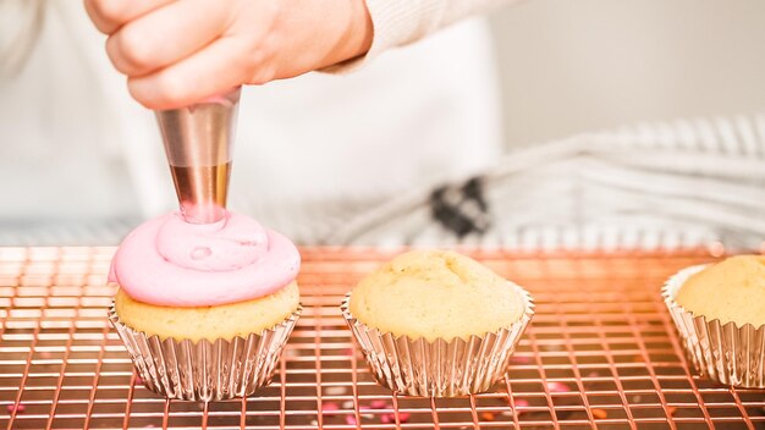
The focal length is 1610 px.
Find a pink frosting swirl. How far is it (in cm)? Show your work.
Position in the image: (202, 262)
Endpoints: (111, 264), (300, 259)
Span in pixels = √((300 − 111)² + (264 − 259)²) = 189 px
Actual span ≈ 6.8 cm
Depth = focal length × actual span / span in pixels = 1610 × 6.8 / 189 = 57.9 cm
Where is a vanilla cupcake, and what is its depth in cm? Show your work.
Position in the image: (438, 324)
Endpoints: (345, 317), (523, 329)
Span in pixels = √((523 − 345)² + (329 − 317)²) = 178 px
Actual span ≈ 6.8 cm
Depth = focal length × actual span / span in pixels = 1610 × 6.8 / 178 = 61.5 cm
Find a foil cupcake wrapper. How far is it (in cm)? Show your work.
Position in the image: (204, 362)
Endpoints: (133, 362), (278, 359)
Span in pixels = √((278 − 133)² + (362 − 359)²) = 145 px
Actual span ≈ 5.3 cm
Depth = focal length × actual span / span in pixels = 1610 × 5.3 / 145 = 58.8 cm
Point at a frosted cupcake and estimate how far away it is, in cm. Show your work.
Position in the image: (204, 306)
Endpoints: (116, 298), (300, 310)
Span in pixels = √((300 − 116)² + (310 − 298)²) = 184 px
Actual span ≈ 6.8 cm
Depth = focal length × actual span / span in pixels = 1610 × 6.8 / 184 = 59.5 cm
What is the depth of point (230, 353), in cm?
59.5
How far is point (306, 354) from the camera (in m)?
0.615
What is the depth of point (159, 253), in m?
0.589
